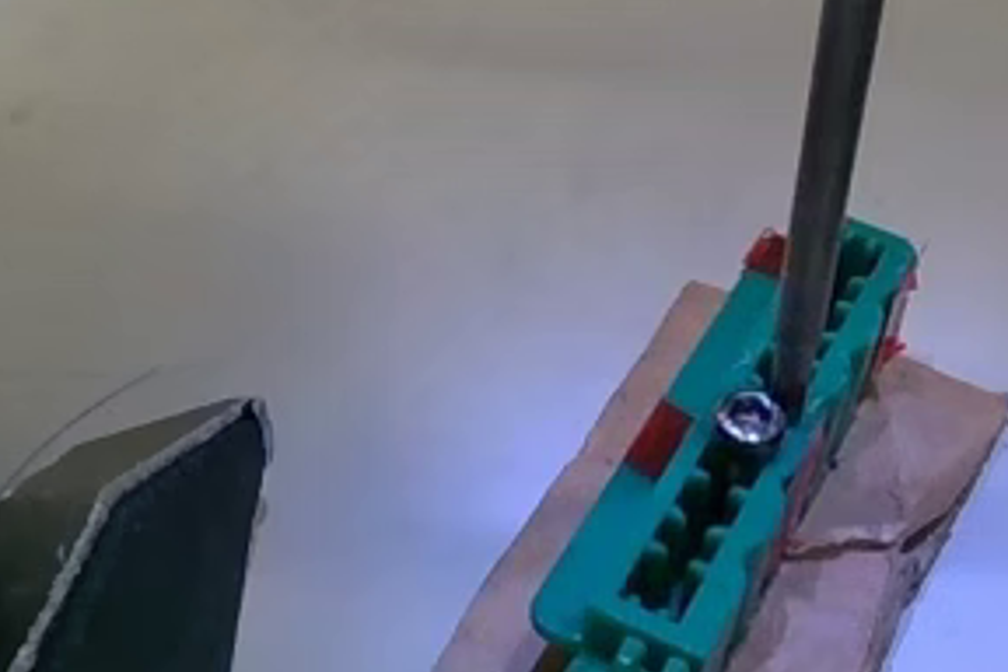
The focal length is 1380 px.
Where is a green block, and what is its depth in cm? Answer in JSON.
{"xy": [652, 589], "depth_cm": 9.0}
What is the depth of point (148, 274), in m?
0.12
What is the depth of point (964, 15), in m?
0.15
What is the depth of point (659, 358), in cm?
11.6
